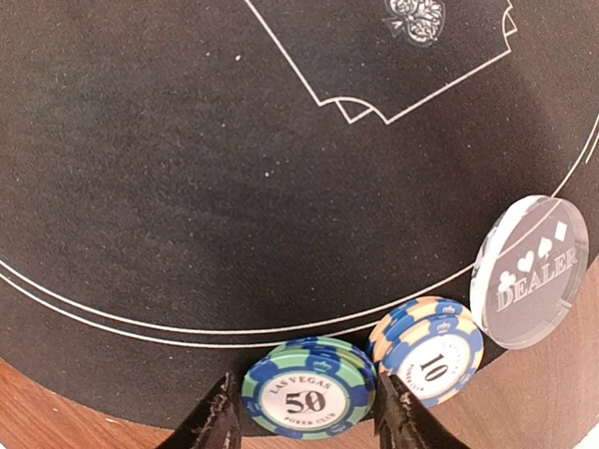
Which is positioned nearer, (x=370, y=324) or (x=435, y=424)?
(x=435, y=424)

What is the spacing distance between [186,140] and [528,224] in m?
0.113

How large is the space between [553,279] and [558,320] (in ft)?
0.074

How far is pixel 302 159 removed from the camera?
0.280ft

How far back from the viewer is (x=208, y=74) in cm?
7.8

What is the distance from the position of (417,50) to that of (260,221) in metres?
0.069

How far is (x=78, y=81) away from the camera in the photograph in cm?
7.3

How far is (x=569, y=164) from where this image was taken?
0.314 ft

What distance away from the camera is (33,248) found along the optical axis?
0.265ft

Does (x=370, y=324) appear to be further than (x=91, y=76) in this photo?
Yes

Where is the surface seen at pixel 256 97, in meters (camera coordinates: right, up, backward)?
(-0.013, 0.034, -0.081)

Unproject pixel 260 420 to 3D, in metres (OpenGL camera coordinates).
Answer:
(-0.014, -0.063, -0.087)

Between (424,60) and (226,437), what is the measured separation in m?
0.121

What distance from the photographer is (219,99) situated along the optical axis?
80mm

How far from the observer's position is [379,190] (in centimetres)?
9.0

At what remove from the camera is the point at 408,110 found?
0.281 feet
